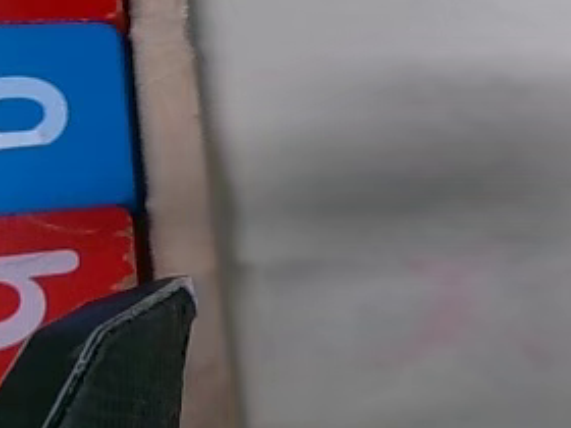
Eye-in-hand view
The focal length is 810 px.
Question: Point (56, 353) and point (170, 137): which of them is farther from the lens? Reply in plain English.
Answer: Of point (56, 353) and point (170, 137), the camera is farther from point (170, 137).

